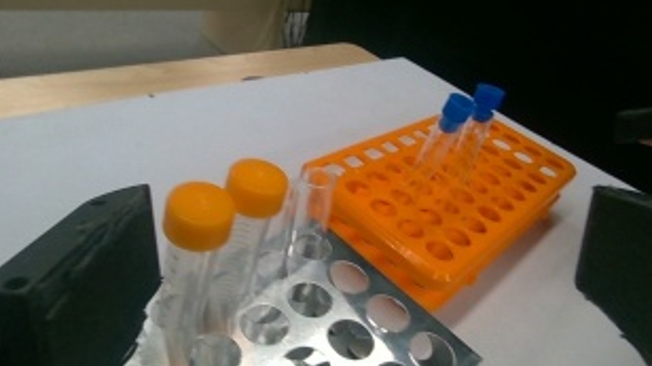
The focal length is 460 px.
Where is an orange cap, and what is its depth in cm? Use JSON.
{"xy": [200, 210], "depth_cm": 13.6}
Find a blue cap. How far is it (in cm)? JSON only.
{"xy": [458, 106], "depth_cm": 25.7}
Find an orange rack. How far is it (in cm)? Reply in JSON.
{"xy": [430, 240], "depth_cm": 28.2}
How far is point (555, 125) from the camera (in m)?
1.117
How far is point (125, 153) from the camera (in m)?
0.357
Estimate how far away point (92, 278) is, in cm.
6.7
